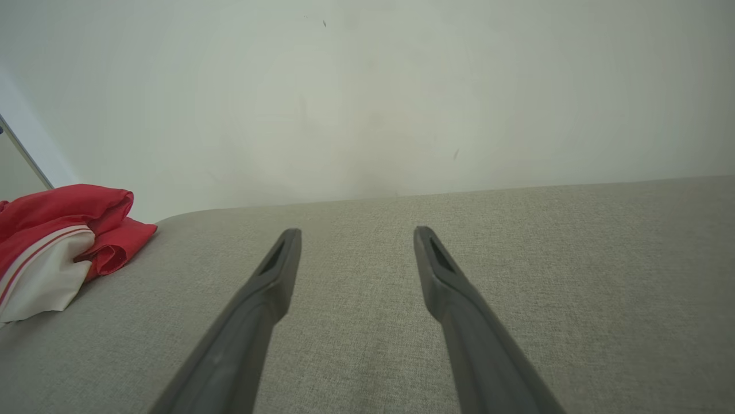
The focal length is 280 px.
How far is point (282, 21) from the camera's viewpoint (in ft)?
1.464

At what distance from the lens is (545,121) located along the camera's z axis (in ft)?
1.331

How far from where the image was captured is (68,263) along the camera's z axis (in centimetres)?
32.3

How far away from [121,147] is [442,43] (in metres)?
0.806

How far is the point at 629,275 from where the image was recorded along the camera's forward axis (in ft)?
0.583

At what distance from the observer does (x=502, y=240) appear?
239 mm

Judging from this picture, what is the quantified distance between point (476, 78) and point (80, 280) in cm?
58.2

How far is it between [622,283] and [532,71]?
1.045 ft

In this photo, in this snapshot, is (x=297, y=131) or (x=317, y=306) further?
(x=297, y=131)

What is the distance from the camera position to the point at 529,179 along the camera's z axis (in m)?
0.452

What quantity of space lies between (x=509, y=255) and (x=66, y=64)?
1001 mm

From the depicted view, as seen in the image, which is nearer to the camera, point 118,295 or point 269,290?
point 269,290

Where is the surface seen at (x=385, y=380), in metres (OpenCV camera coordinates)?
(0.010, 0.100, 0.158)

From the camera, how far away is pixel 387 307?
201mm

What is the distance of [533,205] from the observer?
0.920 ft

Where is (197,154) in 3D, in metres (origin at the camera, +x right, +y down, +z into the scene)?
(-0.388, -0.115, 0.636)

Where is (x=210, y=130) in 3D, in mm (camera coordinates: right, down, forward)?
(-335, -158, 592)

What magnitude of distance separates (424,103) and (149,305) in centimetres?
43.5

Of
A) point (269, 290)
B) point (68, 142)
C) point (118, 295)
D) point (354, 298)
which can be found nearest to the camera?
point (269, 290)

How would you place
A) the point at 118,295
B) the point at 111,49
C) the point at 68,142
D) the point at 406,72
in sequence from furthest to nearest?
the point at 68,142 > the point at 111,49 > the point at 406,72 > the point at 118,295

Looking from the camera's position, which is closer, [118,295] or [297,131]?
[118,295]

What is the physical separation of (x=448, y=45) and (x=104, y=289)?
21.47 inches

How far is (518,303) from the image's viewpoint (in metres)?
0.180
